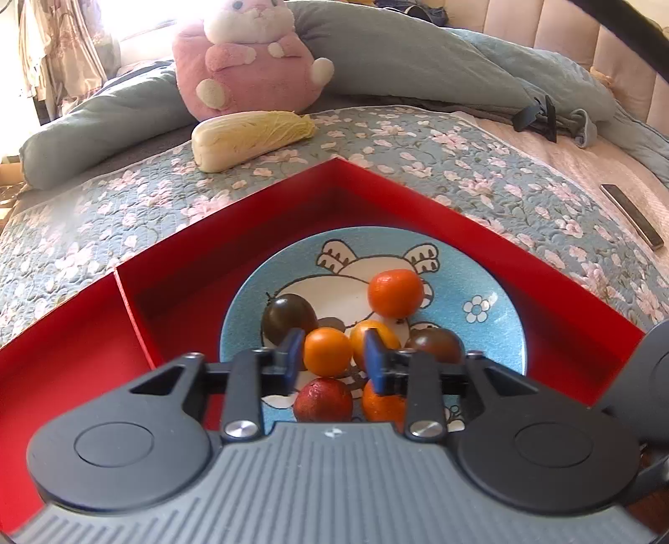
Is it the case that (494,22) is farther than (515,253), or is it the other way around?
(494,22)

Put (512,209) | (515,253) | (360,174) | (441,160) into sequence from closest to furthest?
(515,253) → (360,174) → (512,209) → (441,160)

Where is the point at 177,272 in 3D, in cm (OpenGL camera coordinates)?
(-12.9, -0.7, -23.3)

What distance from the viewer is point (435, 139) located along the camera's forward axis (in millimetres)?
479

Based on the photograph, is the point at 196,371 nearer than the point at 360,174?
Yes

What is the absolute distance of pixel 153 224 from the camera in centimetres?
34.1

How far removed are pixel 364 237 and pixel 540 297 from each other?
153mm

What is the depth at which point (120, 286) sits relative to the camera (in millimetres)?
177

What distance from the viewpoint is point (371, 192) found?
0.947ft

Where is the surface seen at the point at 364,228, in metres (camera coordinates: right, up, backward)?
(0.025, 0.030, -0.263)

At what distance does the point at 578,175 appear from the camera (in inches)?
17.21

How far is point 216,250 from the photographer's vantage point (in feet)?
0.83

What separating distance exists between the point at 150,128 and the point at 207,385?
681 millimetres

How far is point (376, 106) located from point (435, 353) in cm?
66.4

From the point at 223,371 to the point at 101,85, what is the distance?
2229 millimetres

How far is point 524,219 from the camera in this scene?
1.092 ft

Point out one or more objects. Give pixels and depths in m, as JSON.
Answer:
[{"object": "orange tomato", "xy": [327, 351], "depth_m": 0.181}, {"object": "plate", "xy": [494, 334], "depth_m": 0.199}]

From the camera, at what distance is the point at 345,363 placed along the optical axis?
0.18 metres
